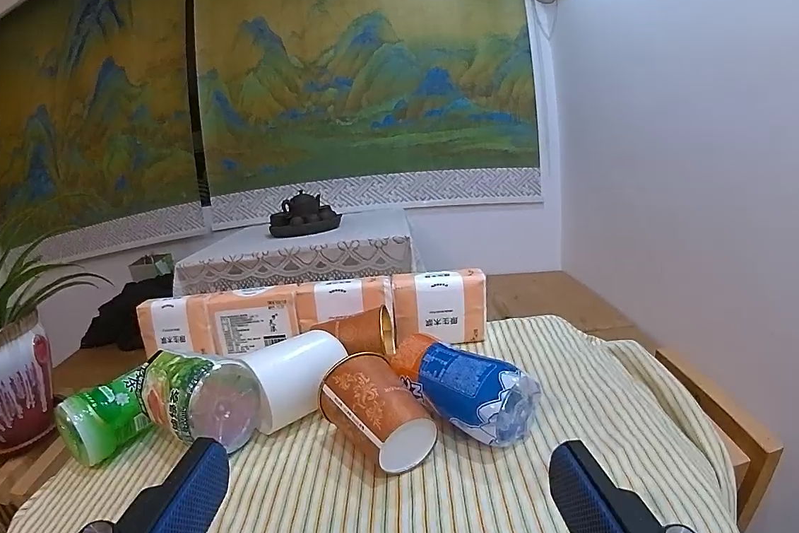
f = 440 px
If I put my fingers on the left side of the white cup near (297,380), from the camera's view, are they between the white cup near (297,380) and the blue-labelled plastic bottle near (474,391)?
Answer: no
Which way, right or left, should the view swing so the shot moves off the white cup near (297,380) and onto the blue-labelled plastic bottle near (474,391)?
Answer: right
